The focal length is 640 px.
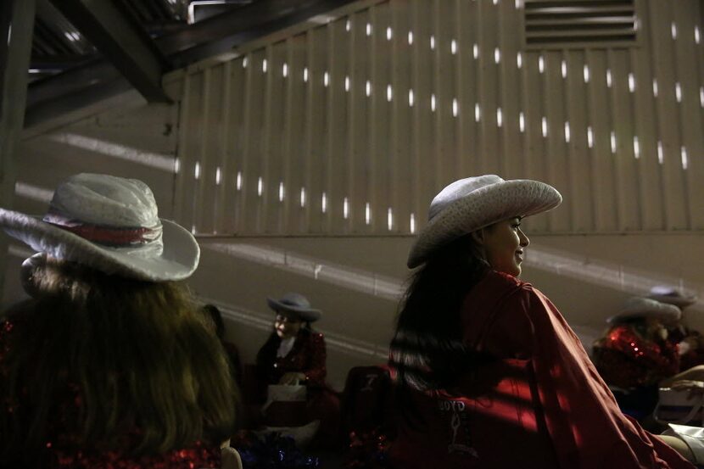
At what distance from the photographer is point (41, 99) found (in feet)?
17.9

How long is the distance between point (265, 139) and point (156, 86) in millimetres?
958

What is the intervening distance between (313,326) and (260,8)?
2.70 meters

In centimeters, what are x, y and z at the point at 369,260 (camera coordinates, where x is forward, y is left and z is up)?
(496, -13, -20)

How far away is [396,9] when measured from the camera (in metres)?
5.34

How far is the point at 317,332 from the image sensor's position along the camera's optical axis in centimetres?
455

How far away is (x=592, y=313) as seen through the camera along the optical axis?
4730 millimetres

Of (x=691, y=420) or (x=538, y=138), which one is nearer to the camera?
(x=691, y=420)

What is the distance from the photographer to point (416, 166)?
5.07m

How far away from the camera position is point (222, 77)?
5.39 m

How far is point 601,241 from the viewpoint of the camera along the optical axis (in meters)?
4.83

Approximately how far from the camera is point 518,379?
130 cm

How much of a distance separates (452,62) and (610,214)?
5.65 ft

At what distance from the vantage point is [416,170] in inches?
199

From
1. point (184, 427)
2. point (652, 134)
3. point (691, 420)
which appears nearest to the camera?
point (184, 427)

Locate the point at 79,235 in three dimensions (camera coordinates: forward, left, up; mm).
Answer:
(1094, 465, -1)

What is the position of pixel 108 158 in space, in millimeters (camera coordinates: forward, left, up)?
(5332, 2026, 634)

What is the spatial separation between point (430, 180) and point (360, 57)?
1.20 m

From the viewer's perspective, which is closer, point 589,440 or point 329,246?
point 589,440

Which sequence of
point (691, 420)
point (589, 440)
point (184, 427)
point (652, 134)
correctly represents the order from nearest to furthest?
point (184, 427)
point (589, 440)
point (691, 420)
point (652, 134)

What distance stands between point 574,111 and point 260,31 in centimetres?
268

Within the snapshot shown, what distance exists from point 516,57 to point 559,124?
2.13 feet

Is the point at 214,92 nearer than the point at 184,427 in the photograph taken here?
No
